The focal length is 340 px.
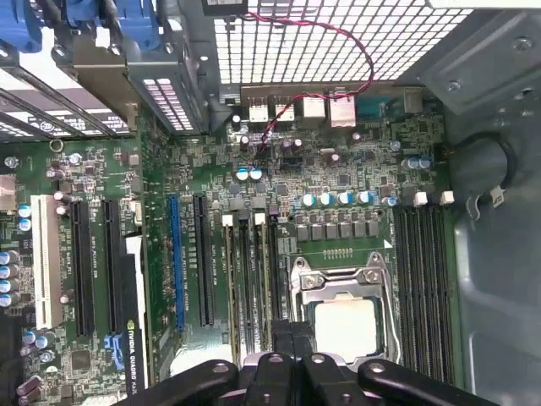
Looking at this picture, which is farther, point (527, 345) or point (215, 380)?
point (527, 345)

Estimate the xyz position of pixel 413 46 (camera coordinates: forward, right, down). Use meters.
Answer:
(0.170, 0.073, -0.082)

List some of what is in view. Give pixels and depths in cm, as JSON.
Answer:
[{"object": "CPU socket", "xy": [342, 309], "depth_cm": 23.5}]

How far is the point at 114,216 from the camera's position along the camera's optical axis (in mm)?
228

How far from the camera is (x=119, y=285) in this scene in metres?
0.226

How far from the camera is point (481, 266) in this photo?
0.232 meters

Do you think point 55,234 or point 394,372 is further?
point 55,234

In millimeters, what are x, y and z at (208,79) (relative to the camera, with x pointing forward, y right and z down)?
(194, -36, -74)

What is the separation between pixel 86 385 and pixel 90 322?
43 millimetres

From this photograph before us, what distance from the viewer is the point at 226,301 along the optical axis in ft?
0.772

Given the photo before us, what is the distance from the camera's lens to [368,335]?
9.29 inches

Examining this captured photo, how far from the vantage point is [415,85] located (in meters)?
0.221

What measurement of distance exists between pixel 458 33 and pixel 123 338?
0.716 feet

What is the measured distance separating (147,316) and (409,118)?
0.726 ft

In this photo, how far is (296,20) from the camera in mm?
141

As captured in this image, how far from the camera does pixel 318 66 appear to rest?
187mm

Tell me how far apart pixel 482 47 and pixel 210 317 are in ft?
0.726
